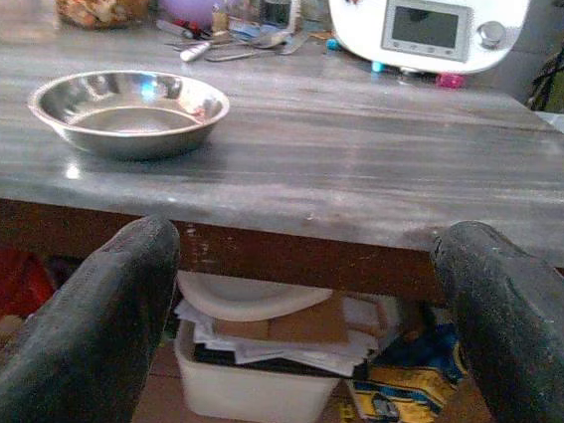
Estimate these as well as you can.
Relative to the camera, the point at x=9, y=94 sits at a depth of 35 centimeters.
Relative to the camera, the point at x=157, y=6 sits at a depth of 65 centimeters.
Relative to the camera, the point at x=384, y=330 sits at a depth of 78 centimeters.
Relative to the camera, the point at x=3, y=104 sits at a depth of 33 centimeters.
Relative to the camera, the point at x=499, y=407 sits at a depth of 7 centimeters.
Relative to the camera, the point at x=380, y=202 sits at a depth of 28 centimeters.
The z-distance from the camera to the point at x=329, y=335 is 73 centimeters.
